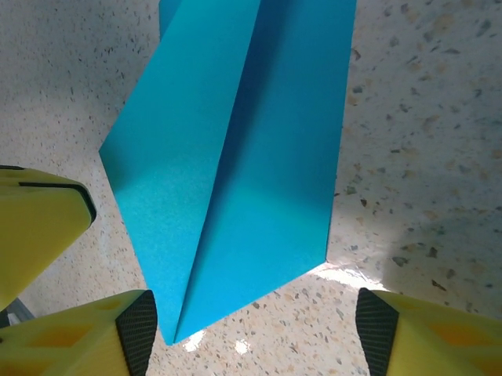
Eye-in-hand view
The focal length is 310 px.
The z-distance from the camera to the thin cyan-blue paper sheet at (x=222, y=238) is six inches.
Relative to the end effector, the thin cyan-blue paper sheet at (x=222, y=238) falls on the left.
